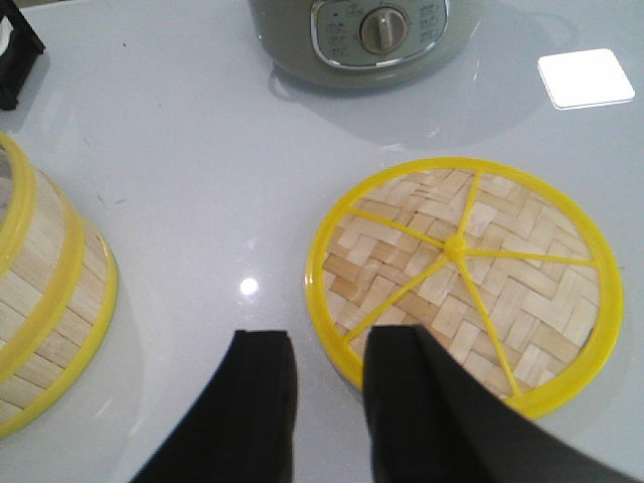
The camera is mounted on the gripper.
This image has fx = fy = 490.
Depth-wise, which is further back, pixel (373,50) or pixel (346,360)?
pixel (373,50)

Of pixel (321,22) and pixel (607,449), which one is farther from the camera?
pixel (321,22)

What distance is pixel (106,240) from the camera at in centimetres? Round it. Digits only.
45

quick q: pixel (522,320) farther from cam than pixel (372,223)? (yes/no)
no

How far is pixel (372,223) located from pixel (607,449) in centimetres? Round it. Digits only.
21

